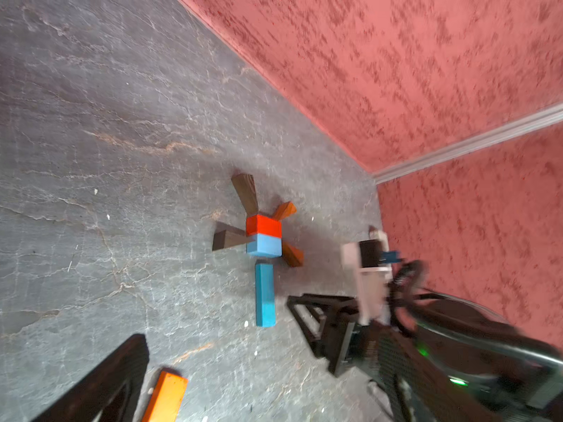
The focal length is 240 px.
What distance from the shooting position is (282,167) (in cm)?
52.6

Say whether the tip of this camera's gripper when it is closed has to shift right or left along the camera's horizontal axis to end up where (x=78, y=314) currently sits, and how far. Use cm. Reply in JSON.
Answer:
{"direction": "left", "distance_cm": 18.7}

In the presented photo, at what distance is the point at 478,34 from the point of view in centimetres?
51.8

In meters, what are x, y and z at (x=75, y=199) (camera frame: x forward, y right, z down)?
(0.230, -0.215, -0.011)

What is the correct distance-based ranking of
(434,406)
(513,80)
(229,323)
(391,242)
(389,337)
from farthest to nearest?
(391,242) → (513,80) → (229,323) → (389,337) → (434,406)

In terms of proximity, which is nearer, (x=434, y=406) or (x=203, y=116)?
(x=434, y=406)

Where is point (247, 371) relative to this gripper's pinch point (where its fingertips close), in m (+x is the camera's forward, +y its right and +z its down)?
(0.244, -0.043, 0.166)

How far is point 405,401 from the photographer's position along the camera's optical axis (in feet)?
0.280

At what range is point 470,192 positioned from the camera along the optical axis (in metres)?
0.809

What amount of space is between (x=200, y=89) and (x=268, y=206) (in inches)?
9.03

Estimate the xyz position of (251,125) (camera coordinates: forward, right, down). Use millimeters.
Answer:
(477, -63, -163)

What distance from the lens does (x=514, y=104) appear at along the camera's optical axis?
0.708 metres

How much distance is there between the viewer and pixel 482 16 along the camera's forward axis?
48.6 centimetres

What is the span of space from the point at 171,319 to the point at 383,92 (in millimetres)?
675

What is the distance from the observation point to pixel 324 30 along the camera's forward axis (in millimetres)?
490

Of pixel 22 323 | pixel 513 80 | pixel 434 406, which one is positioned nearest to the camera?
pixel 434 406

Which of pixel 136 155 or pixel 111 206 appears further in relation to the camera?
pixel 136 155

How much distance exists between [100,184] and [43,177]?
1.87 inches

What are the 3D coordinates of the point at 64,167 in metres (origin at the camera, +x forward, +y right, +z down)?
(0.229, -0.226, -0.042)

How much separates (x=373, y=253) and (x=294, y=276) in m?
0.209

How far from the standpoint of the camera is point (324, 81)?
23.64 inches

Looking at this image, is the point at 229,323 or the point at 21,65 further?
the point at 229,323

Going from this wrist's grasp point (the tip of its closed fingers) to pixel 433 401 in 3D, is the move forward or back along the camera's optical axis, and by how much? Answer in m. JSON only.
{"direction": "back", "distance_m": 0.025}

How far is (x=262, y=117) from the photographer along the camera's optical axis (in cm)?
51.2

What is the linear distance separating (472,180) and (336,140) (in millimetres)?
451

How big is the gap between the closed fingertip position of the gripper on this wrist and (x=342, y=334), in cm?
20.2

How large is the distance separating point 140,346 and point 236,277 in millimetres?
281
